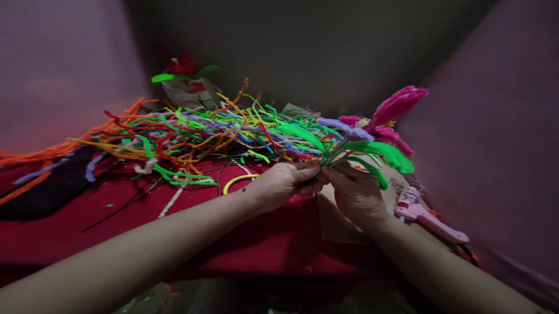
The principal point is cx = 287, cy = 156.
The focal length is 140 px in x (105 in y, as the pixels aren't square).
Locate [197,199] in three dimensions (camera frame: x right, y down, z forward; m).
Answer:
(-0.153, 0.097, 0.236)

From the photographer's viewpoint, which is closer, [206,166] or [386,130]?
[386,130]

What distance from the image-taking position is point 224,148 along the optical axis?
34.1 cm

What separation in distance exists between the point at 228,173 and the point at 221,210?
0.147m

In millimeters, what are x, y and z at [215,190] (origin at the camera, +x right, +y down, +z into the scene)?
(-130, 84, 255)

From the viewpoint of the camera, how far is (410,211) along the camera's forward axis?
26.3cm

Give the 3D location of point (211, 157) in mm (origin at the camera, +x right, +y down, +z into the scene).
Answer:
(-172, 4, 317)

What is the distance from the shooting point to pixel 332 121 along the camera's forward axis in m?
0.149

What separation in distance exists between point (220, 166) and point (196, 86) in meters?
0.344

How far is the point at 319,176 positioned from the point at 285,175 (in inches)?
2.13

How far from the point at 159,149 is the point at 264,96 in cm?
40.4

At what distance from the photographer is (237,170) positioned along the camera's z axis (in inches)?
11.95

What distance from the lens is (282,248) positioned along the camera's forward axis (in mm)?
197

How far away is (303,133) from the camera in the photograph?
19.3cm

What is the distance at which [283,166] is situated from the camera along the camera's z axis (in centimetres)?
19.3

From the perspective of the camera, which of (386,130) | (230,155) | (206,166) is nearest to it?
(386,130)

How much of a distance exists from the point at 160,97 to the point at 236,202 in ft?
1.690

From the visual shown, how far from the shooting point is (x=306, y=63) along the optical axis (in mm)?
610

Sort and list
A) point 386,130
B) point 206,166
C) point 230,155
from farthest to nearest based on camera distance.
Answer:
point 230,155, point 206,166, point 386,130

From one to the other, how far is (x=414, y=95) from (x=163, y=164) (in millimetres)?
395

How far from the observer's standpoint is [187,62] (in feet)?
1.264

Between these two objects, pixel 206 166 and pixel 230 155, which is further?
pixel 230 155
